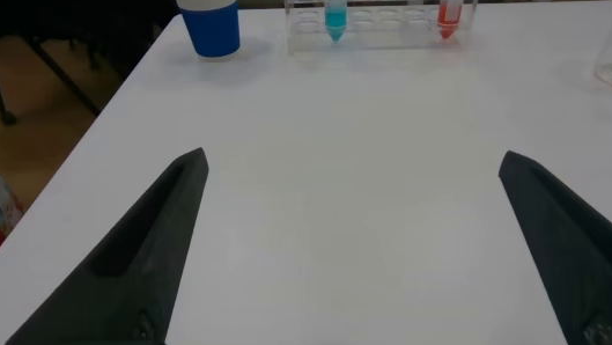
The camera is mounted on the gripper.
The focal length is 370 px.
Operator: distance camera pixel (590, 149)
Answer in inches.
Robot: 13.0 inches.
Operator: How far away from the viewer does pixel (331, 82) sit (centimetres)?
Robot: 44.0 centimetres.
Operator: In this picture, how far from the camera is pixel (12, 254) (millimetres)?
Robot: 282 millimetres.
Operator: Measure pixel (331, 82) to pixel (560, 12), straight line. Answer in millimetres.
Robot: 420 millimetres.
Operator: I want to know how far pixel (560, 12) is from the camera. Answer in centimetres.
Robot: 56.9 centimetres.
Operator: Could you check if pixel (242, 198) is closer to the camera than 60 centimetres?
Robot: Yes.
